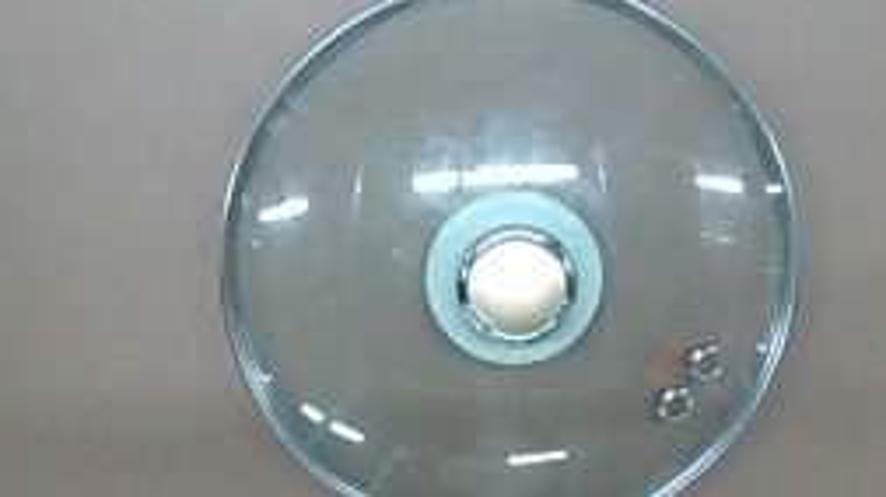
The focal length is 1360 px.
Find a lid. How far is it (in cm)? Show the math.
Position in the image: (509, 274)
Endpoints: (306, 463), (710, 60)
Size in the image = sqrt((710 - 306)^2 + (463 - 60)^2) = 571 px
Physical size ≈ 23.7 cm
Depth = focal length * physical size / size in the image = 1360 * 23.7 / 571 = 56.4 cm
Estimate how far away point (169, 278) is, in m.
0.57
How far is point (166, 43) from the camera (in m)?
0.56
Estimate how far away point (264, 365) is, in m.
0.57
